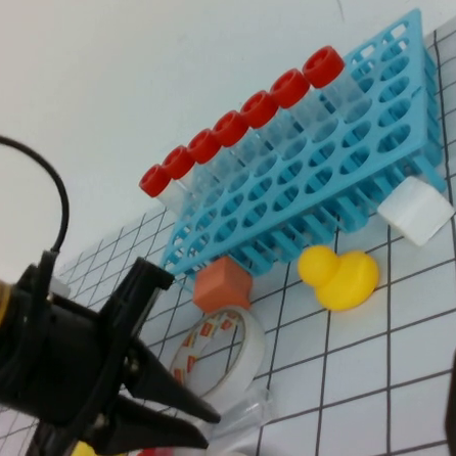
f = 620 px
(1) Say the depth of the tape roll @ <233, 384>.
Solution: 16.4 inches.
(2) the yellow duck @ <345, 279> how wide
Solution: 2.0 inches.
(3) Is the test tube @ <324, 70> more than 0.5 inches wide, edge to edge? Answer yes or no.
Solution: Yes.
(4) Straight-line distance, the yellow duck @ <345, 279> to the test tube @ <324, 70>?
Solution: 5.9 inches.
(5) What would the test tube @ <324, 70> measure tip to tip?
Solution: 2.3 inches.
